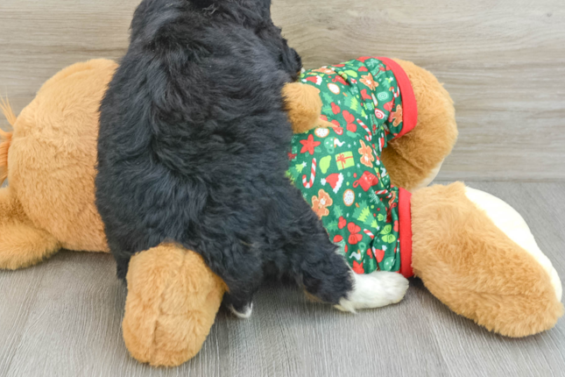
<question>Along the viewing direction, how far away is the stuffed animal near (332, 172) in m? Roughly is fine.</question>
<answer>0.63 m</answer>
